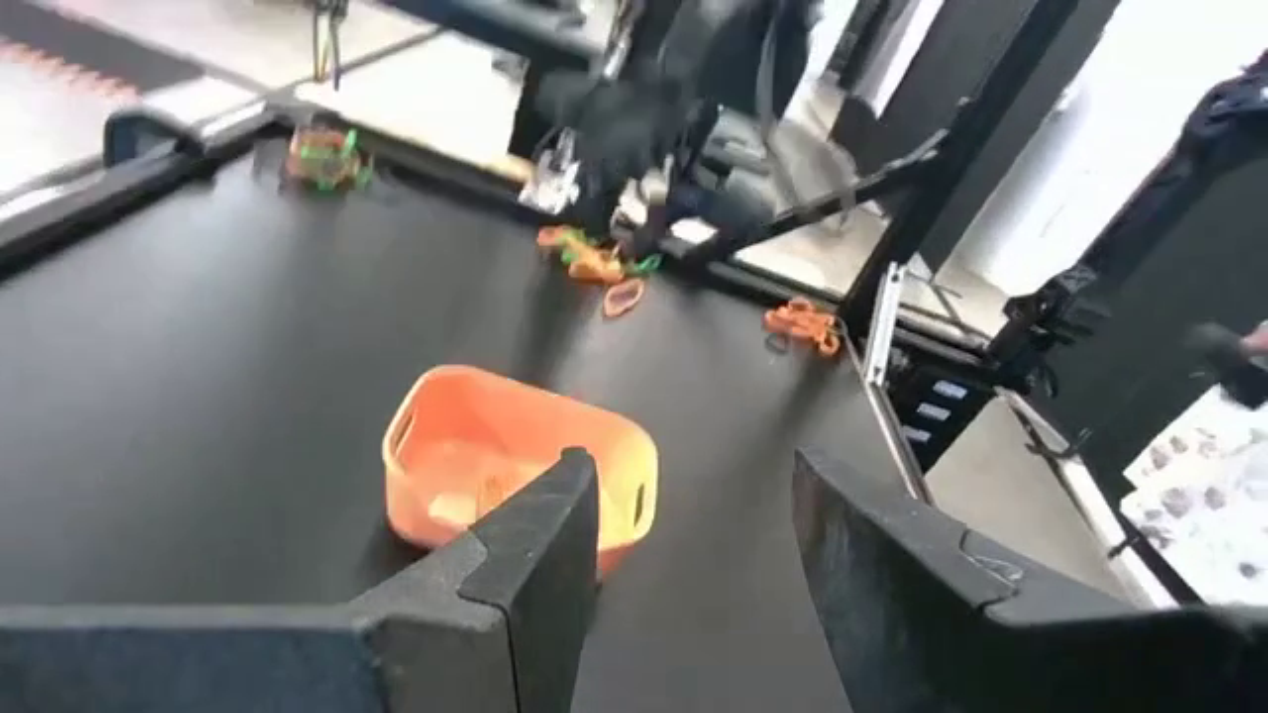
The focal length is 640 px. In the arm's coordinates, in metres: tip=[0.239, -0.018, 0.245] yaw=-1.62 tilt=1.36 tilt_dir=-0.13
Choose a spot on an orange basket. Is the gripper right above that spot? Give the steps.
Orange basket: pixel (482, 428)
Where the gripper would land: below the image
Error right in the image ~ -0.042 m
Error up in the image ~ 0.253 m
Image right, in the arm's axes = (cos(yaw), sin(yaw)) = (cos(-1.62), sin(-1.62)) = (-0.049, -0.999)
Image up, in the arm's axes = (-sin(yaw), cos(yaw)) = (0.999, -0.049)
Move = error right * image right + error up * image up = -0.042 * (-0.049, -0.999) + 0.253 * (0.999, -0.049) = (0.255, 0.030) m
New position = tip + move = (0.239, -0.018) + (0.255, 0.030) = (0.494, 0.012) m
Length of the move = sqrt(0.255**2 + 0.030**2) = 0.257 m
Lined up (within 0.02 m)? 0.257 >= 0.02, so no
